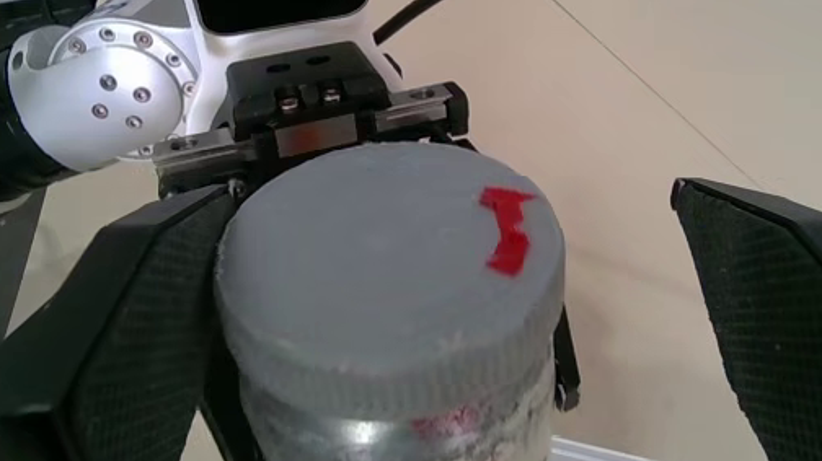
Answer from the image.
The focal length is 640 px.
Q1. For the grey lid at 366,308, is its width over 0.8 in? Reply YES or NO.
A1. YES

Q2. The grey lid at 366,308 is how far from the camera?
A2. Approx. 7.7 cm

